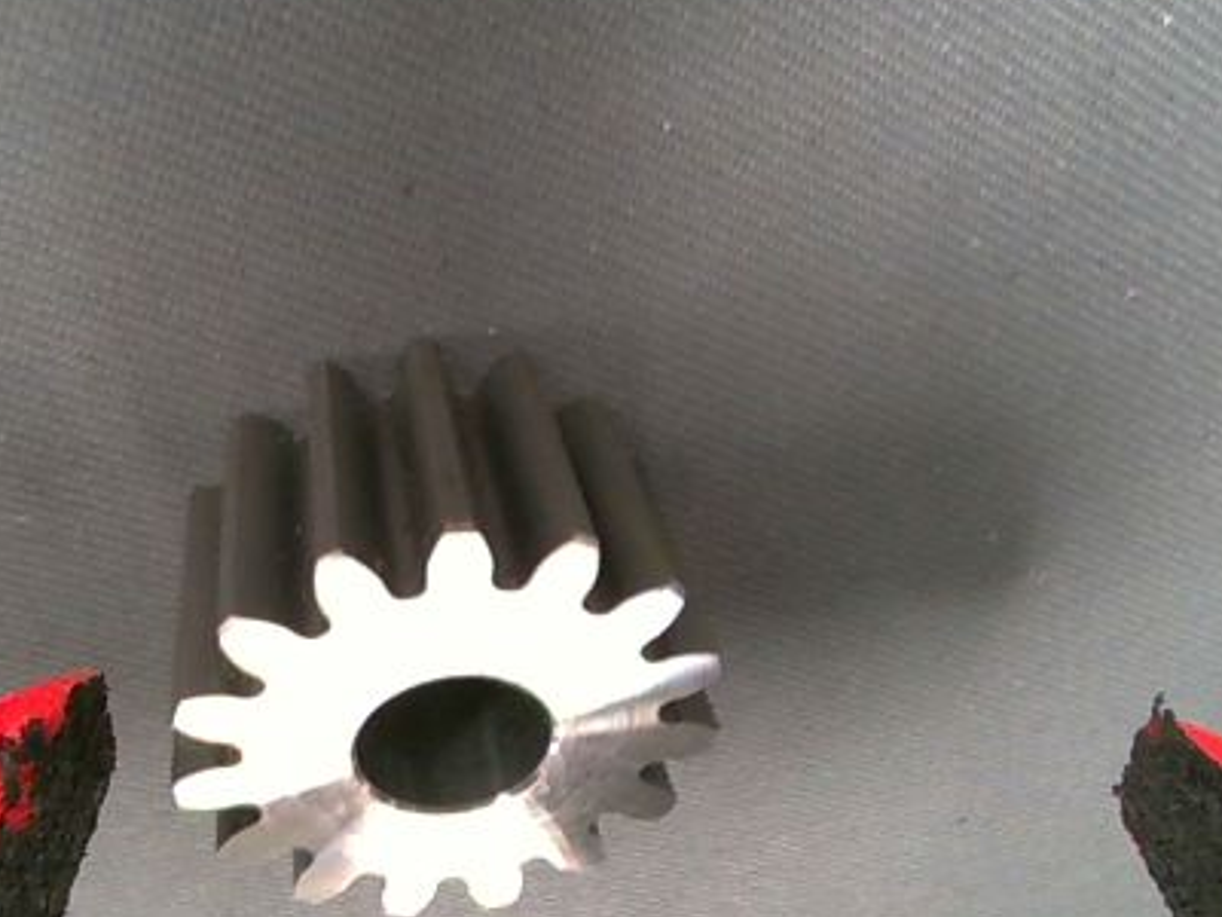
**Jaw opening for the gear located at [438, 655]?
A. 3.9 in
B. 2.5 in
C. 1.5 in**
C

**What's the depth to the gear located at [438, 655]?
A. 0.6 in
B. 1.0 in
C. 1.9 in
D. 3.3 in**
D

